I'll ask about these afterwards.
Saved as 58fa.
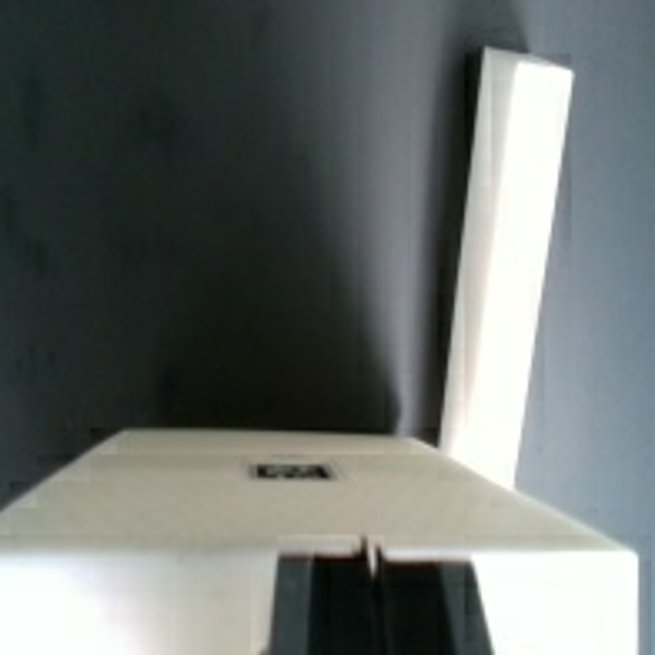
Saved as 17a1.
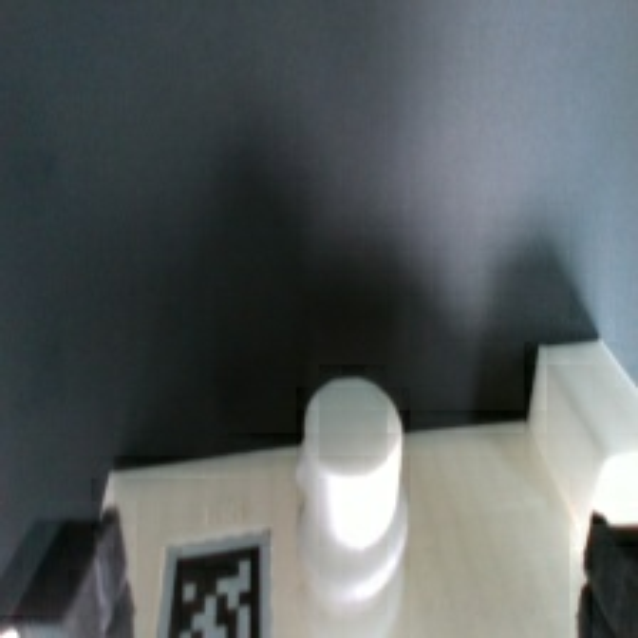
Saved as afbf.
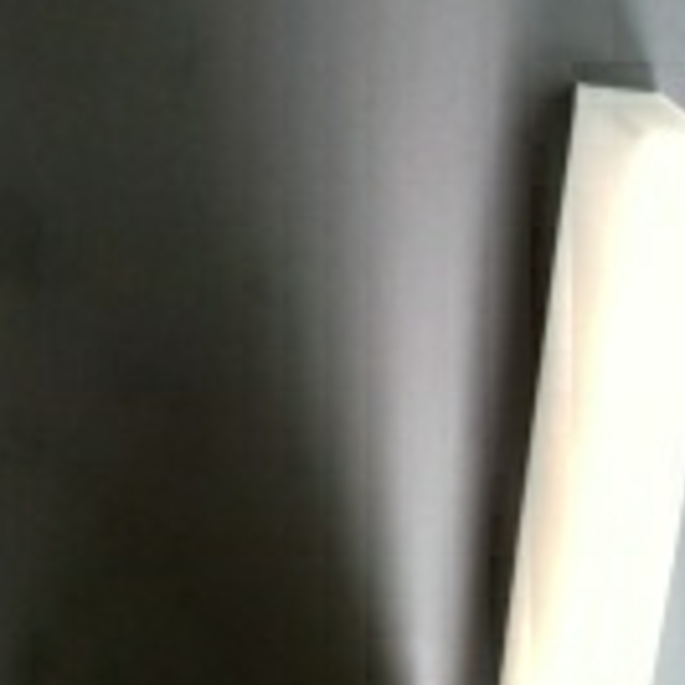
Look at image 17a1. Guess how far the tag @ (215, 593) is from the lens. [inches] about 4.0 inches
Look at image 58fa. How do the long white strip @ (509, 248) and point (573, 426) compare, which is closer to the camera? the long white strip @ (509, 248)
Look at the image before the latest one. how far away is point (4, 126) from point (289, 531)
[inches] about 3.2 inches
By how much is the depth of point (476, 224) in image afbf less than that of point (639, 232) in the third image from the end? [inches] 1.6 inches
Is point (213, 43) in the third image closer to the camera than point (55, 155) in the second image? no
